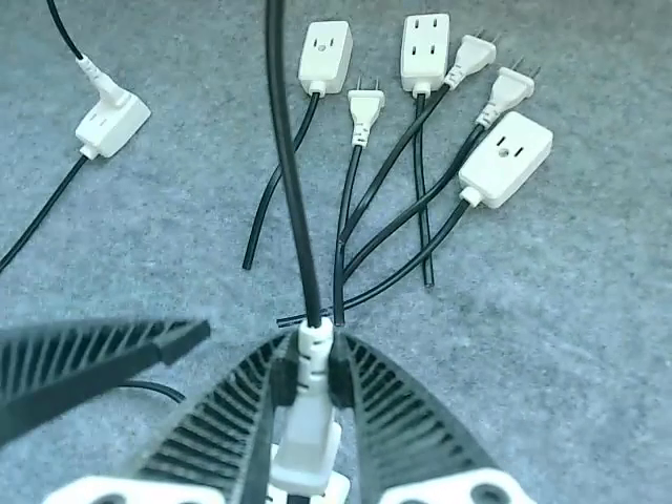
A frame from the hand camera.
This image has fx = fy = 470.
Operator: Someone named the side of the white held plug that the square socket near (505, 158) is on and got it wrong. Which side did they name, right or left?
Robot: left
Operator: To set a cup at the far right of the pair in the image, next to which object should it go, the double socket near (424, 50) or the white held plug?
Robot: the double socket
Operator: A scanner reads this picture one horizontal line at a time, beginning with the bottom line. Which of the square socket near (505, 158) or the double socket near (424, 50) does it reach first?
Robot: the square socket
Operator: With a gradient filter shading the upper part of the frame, which of the square socket near (505, 158) or the white held plug receives heavier shading?
Robot: the square socket
Operator: If you read the image row by row starting at the bottom edge, which of the white held plug or the small socket near (324, 55) comes up first?
Robot: the white held plug
Operator: Taking horizontal pixel position as a number rising toward the right, does the square socket near (505, 158) score lower than the small socket near (324, 55)?
Robot: no
